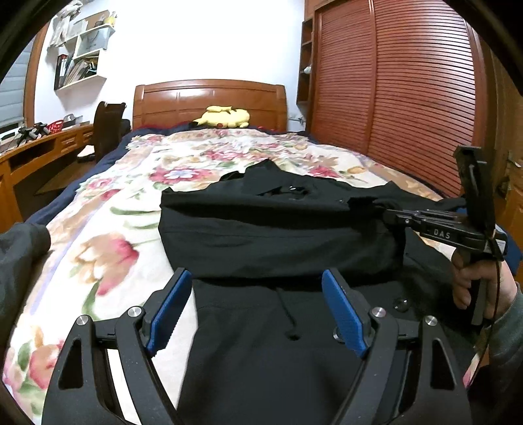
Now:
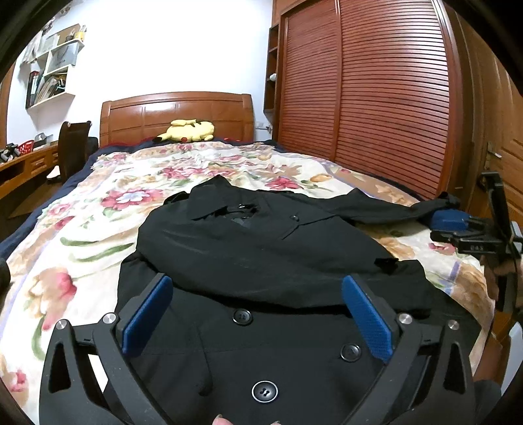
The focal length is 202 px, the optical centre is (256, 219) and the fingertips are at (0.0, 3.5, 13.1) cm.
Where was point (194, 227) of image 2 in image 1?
[253, 202]
